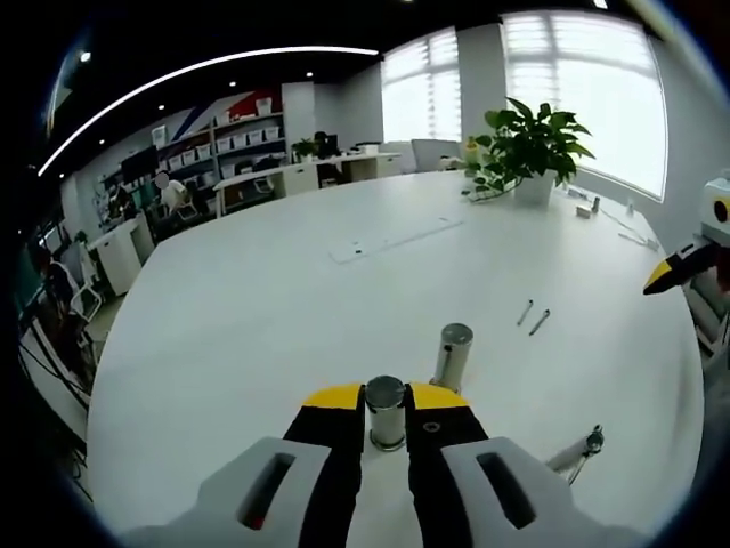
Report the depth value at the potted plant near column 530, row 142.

546 millimetres.

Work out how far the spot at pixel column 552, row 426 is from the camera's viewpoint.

122 millimetres.

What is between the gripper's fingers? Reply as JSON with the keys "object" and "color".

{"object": "cylinder", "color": "silver"}

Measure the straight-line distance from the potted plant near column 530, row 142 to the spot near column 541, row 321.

633 millimetres.

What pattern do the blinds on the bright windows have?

The blinds have horizontal stripes.

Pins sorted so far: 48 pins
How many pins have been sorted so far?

So far, 48 pins have been sorted.

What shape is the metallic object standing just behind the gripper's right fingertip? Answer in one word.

Cylindrical

